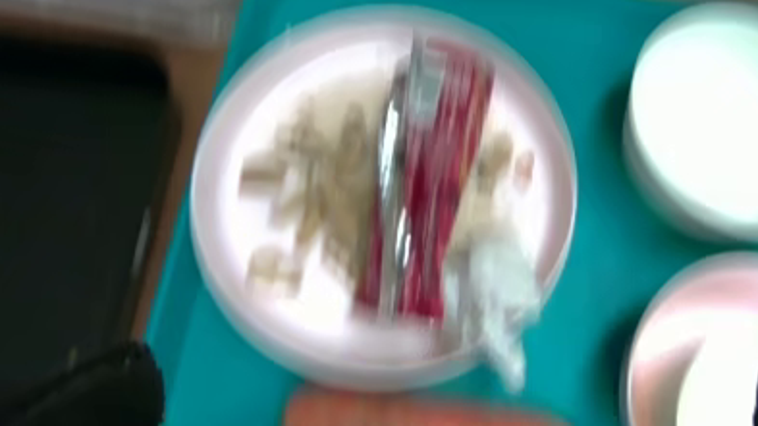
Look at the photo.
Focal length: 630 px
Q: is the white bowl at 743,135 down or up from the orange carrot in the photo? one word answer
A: up
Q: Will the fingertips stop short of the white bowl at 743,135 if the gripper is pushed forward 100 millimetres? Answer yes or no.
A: Yes
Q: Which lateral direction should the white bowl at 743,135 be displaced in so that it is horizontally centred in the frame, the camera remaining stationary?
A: left
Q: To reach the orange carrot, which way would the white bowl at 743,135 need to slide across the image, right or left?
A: left
